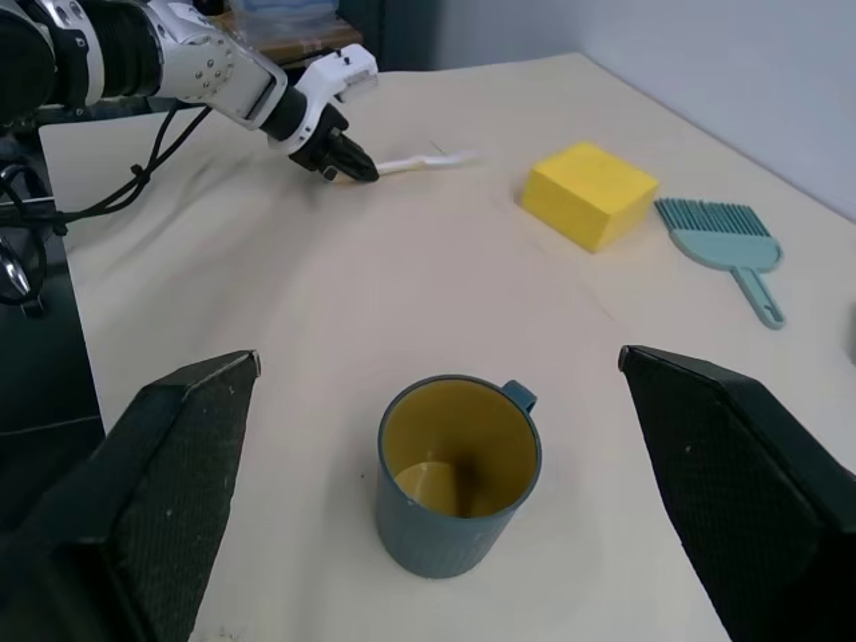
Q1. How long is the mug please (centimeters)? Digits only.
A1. 11

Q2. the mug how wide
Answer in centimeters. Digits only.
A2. 7

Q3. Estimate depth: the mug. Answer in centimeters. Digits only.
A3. 31

